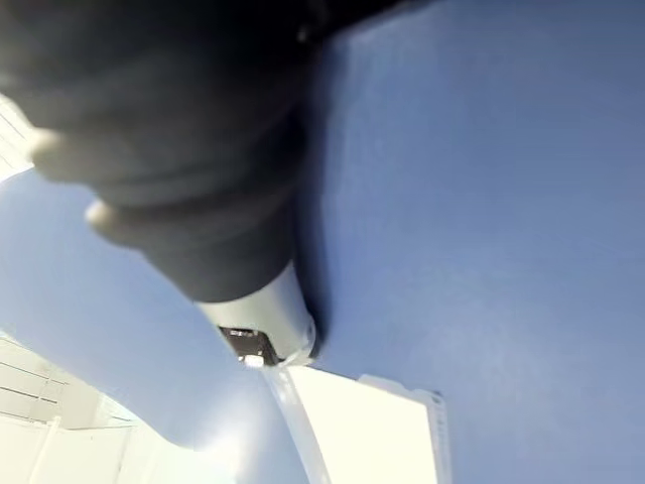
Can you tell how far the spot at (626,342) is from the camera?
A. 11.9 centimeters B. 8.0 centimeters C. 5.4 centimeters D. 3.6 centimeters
B.

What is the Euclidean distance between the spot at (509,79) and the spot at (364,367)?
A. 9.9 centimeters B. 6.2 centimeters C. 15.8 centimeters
A.

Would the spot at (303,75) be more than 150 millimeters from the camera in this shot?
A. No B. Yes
A.

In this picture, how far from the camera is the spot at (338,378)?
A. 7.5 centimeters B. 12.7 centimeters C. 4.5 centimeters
B.

